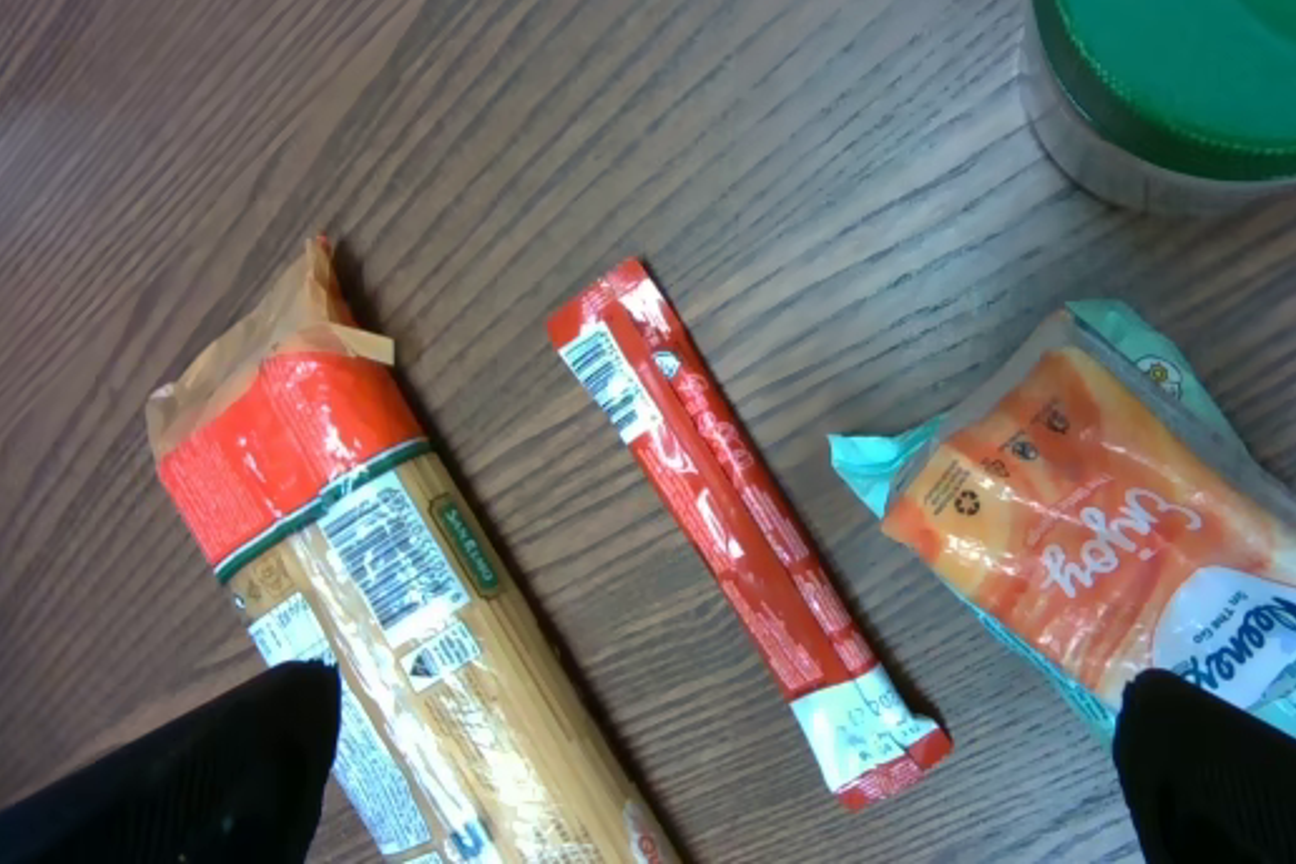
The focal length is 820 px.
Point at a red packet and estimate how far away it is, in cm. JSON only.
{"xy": [619, 335], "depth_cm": 22.0}
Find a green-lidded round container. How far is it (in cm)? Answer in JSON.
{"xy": [1231, 74], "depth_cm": 10.5}
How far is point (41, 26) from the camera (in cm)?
28.4
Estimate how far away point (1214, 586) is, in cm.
14.4
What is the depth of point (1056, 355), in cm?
13.6
